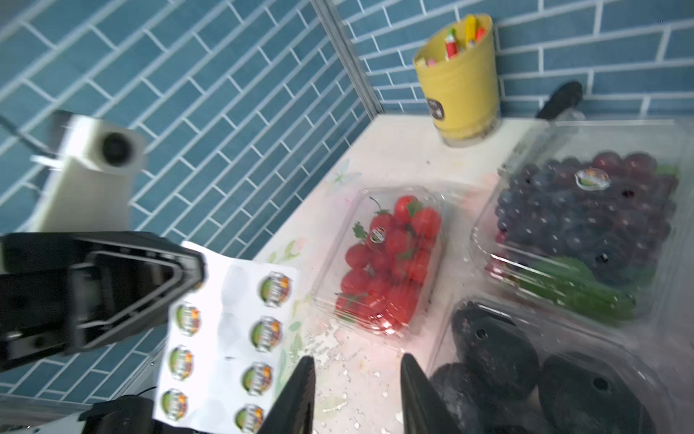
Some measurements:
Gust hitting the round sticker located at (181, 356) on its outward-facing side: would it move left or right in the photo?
right
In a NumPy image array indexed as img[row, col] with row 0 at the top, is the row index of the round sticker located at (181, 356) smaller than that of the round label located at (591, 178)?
no
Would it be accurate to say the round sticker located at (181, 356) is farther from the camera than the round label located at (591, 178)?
no
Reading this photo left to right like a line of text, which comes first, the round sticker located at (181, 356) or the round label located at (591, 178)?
the round sticker
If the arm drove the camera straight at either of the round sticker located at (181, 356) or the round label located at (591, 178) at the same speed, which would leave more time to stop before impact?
the round label
